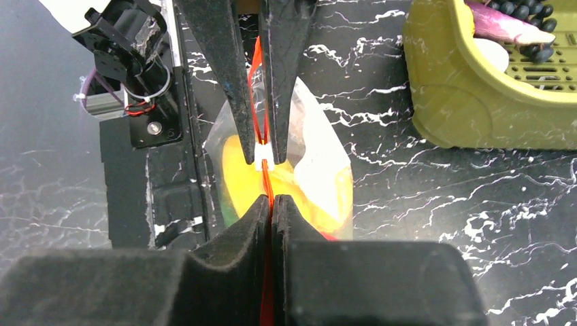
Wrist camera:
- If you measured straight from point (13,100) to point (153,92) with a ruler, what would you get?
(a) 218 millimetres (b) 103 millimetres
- a
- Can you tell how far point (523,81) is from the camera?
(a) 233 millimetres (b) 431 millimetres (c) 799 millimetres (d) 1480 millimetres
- b
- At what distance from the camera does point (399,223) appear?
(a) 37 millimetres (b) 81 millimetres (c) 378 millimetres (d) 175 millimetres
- c
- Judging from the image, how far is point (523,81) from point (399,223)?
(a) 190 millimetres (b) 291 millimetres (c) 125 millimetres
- b
